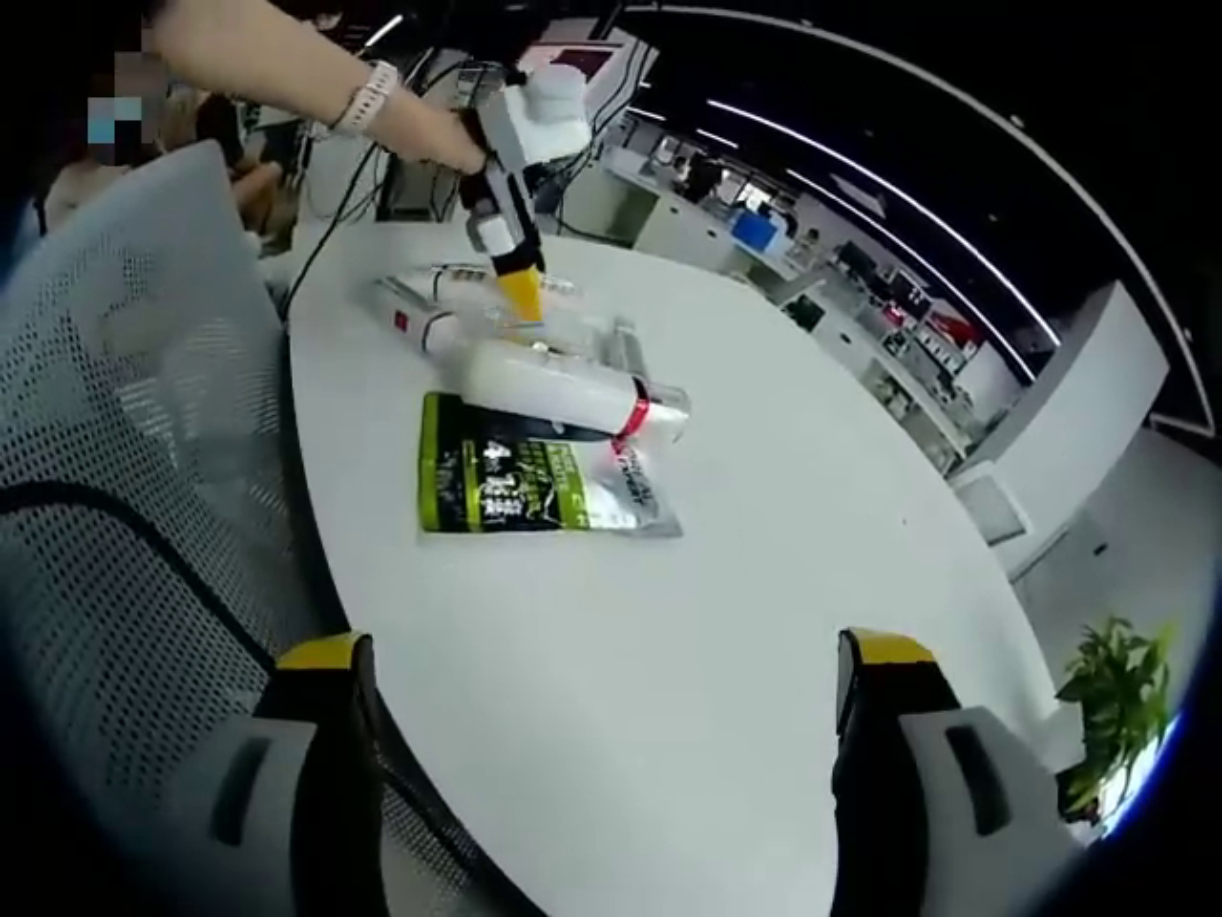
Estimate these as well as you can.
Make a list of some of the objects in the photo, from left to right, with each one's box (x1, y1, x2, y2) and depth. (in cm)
- white plastic bottle: [369, 279, 466, 357], 26.4 cm
- green black snack bag: [418, 394, 682, 537], 22.1 cm
- white plastic bottle: [454, 340, 689, 443], 24.7 cm
- blue box: [731, 210, 777, 252], 245.9 cm

